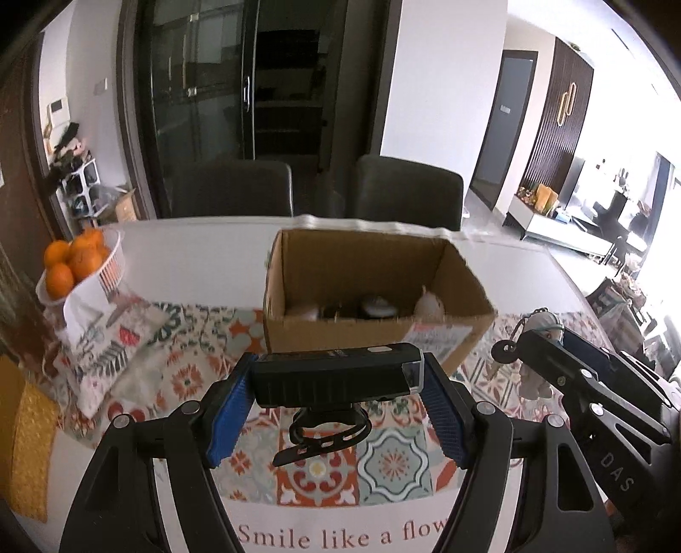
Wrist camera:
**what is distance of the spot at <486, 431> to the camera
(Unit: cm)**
It's 6.2 cm away.

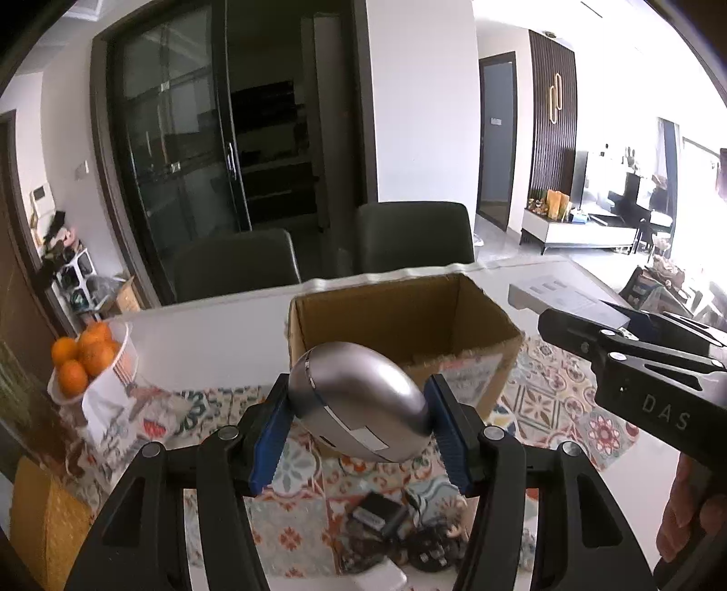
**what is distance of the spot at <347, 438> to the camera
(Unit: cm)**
It's 9.9 cm away.

